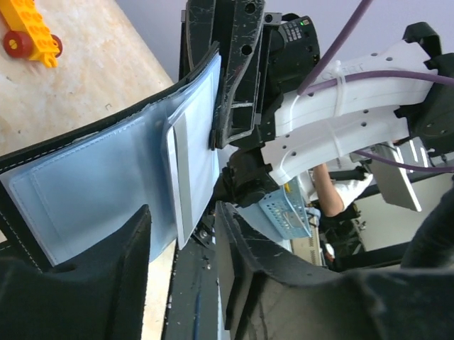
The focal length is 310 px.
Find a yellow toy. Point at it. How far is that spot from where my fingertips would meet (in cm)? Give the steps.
Where the fingertips would meet: pixel (187, 209), depth ≈ 14.9 cm
Yellow toy: pixel (30, 42), depth ≈ 32.0 cm
Forward = object depth - fingertip depth = 32.0 - 14.9 = 17.1 cm
Right of the fingertips ≈ -16.5 cm
Down from the fingertips ≈ -15.3 cm
Straight-line distance = √(forward² + right² + down²) = √(17.1² + (-16.5)² + (-15.3)²) = 28.3 cm
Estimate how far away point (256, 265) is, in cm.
8.0
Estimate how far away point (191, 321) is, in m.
0.419
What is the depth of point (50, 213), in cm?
11.9
